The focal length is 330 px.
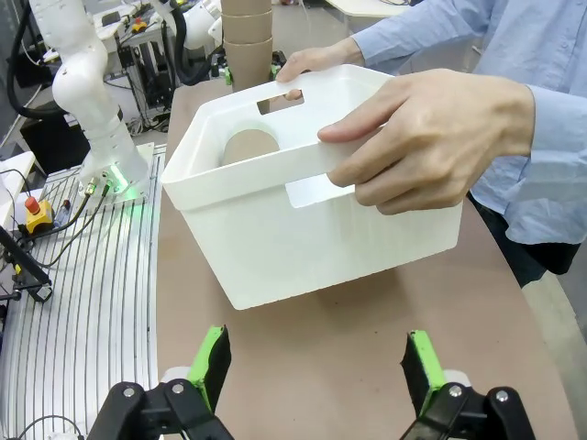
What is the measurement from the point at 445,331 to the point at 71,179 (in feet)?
3.577

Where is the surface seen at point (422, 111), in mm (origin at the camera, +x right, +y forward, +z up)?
(73, 166, 67)

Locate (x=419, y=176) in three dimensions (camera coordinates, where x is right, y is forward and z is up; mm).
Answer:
(73, 175, 31)

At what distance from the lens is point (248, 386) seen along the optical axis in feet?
1.353

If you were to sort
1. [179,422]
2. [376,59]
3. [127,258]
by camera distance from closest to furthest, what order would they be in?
[179,422], [376,59], [127,258]

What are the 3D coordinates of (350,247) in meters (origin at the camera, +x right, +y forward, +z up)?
(0.055, 0.300, -0.015)

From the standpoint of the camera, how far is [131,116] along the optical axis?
93.19 inches

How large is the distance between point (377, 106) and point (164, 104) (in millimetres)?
2671

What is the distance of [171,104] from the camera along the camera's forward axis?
2411 mm

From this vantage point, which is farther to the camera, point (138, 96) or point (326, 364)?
point (138, 96)

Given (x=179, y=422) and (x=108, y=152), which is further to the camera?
(x=108, y=152)

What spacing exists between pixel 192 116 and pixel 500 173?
0.728 meters

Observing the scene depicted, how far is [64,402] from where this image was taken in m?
0.505

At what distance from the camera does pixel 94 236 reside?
752 millimetres

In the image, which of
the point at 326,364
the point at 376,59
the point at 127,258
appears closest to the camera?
the point at 326,364

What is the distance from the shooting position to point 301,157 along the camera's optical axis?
23.1 centimetres

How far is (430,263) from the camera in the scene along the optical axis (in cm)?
51.3

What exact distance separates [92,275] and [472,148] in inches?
31.24

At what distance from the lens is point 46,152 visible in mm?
1905

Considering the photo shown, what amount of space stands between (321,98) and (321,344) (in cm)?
37.6

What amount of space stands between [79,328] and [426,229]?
709mm

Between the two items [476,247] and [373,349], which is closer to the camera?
[373,349]

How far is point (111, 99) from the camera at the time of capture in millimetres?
689
